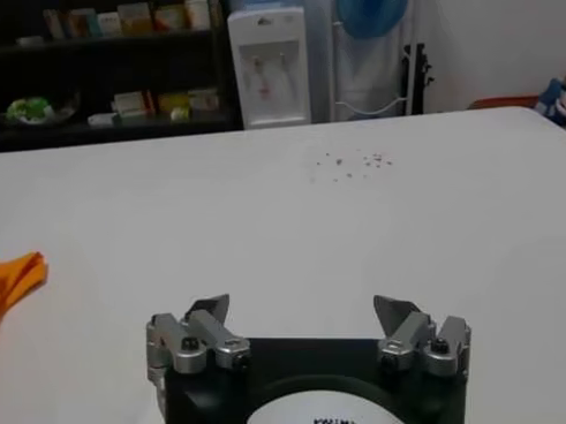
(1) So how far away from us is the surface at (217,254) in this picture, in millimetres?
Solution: 397 mm
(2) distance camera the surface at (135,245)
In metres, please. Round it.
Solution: 0.42 m
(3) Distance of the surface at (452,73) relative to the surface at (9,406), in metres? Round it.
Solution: 2.04 m
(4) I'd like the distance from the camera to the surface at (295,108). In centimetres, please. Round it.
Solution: 162 cm
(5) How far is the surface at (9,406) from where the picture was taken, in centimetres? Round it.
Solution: 27 cm
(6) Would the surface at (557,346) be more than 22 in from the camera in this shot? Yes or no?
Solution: no
